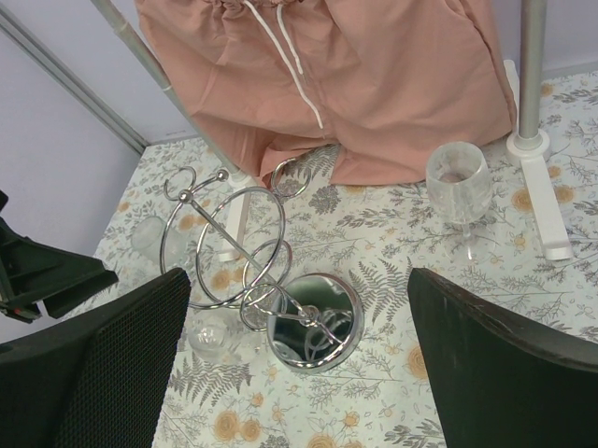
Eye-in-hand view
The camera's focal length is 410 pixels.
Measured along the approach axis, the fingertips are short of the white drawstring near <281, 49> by 15.8 inches.
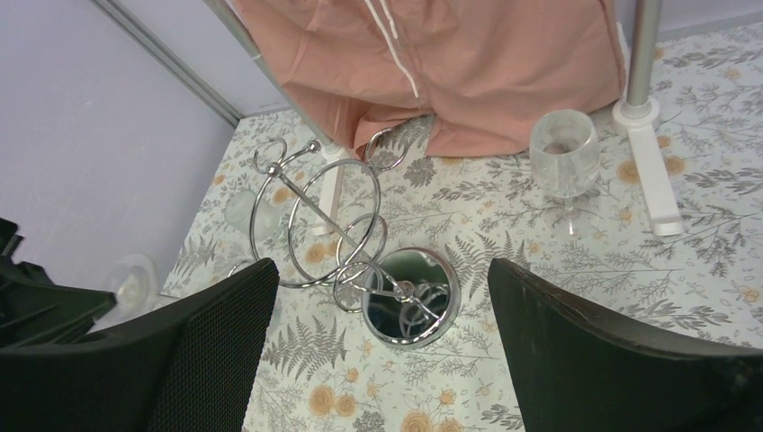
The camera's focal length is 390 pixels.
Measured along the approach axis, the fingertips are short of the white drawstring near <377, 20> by 15.2 inches.
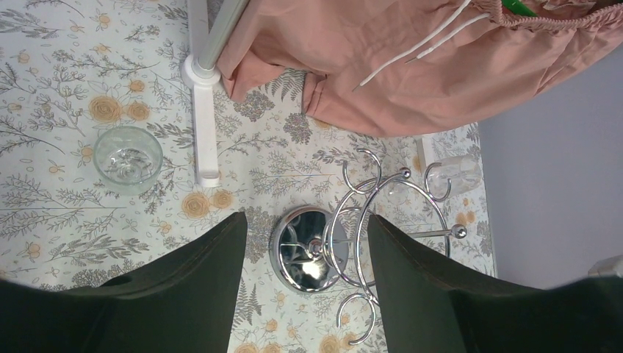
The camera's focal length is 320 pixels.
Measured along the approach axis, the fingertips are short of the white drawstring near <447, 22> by 11.2 inches.
